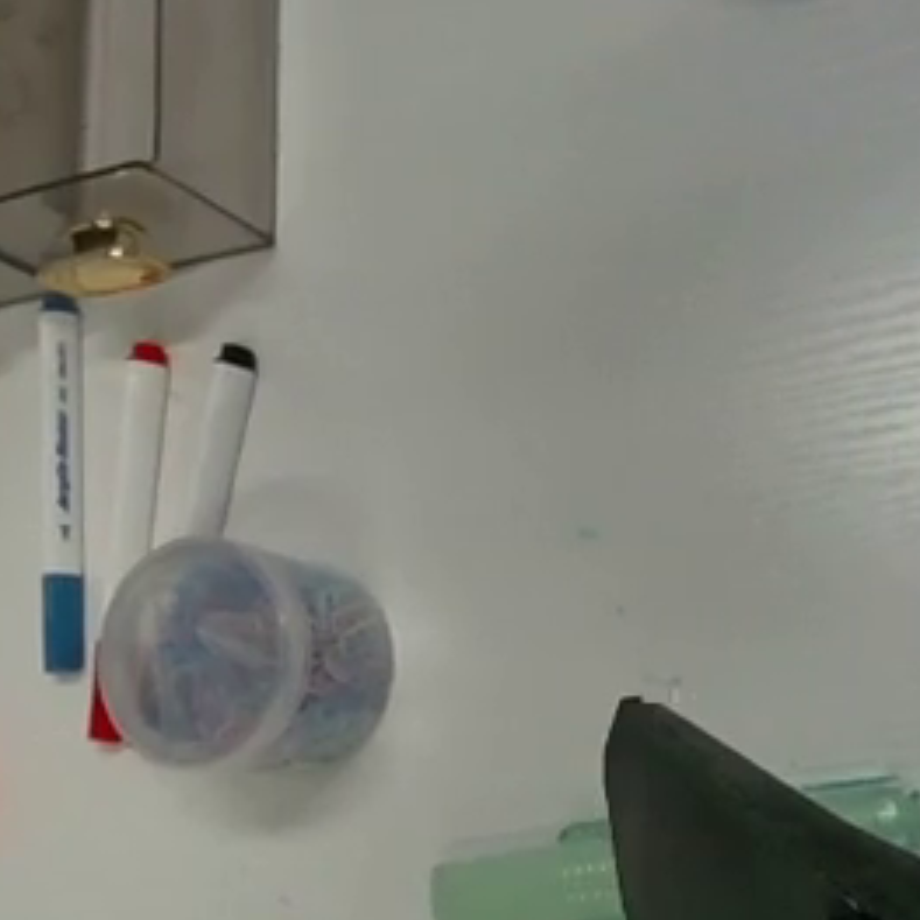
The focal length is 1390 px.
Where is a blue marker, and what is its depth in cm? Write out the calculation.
Location: (61, 320)
Opposite edges: (60, 295), (65, 673)
Size in the image = sqrt((65 - 60)**2 + (673 - 295)**2) = 378 px
Real size ~ 12.2 cm
Distance = focal length * real size / size in the image = 1390 * 12.2 / 378 = 44.9 cm
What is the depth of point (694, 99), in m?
0.35
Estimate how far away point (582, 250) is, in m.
0.36
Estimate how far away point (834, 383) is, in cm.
32.3
